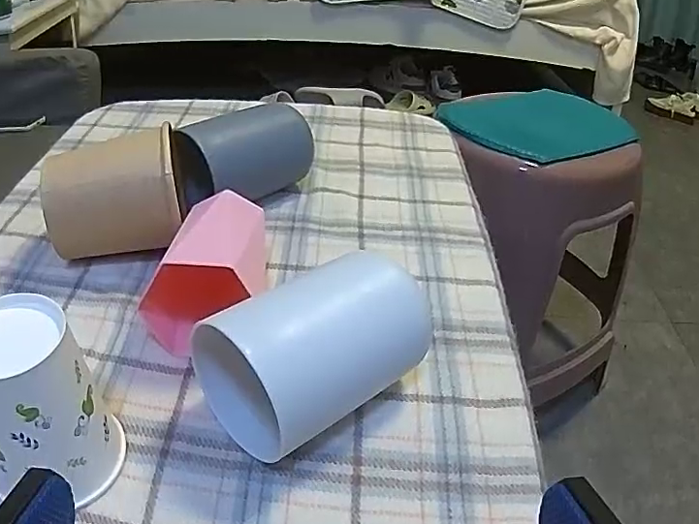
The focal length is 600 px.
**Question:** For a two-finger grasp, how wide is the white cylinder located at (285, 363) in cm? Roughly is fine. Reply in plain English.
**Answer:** It measures about 6 cm.

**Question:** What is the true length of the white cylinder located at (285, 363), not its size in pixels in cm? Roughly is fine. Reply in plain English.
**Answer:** 12 cm, roughly.

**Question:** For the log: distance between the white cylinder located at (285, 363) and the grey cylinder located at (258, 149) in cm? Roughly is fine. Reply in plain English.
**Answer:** Approximately 23 cm.

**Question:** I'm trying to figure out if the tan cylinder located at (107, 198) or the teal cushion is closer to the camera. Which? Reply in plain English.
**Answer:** That's the tan cylinder.

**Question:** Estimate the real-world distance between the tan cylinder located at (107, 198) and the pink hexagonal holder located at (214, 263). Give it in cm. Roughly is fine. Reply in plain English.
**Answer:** 11 cm or so.

